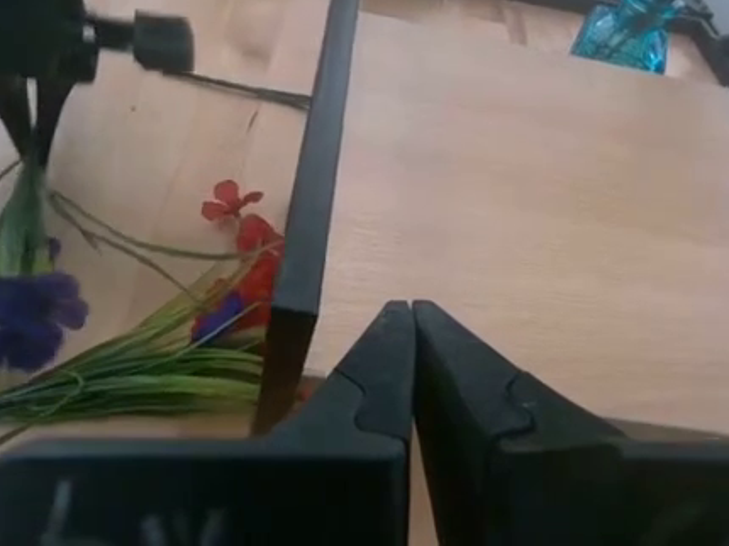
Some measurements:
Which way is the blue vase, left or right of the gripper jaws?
right
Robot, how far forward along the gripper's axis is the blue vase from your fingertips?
347mm
